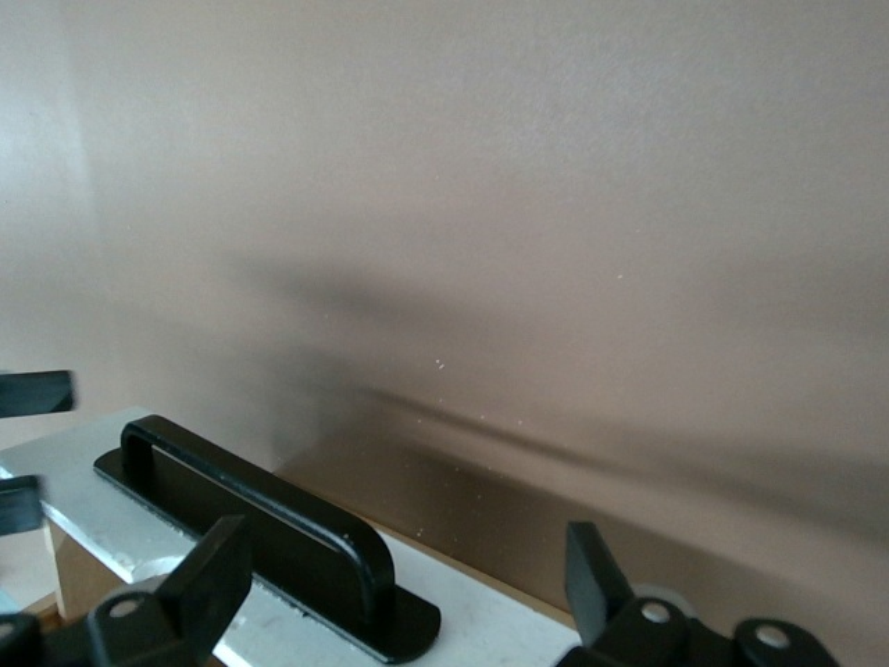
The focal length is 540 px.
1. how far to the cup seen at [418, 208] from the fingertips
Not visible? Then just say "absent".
absent
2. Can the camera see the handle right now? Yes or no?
Yes
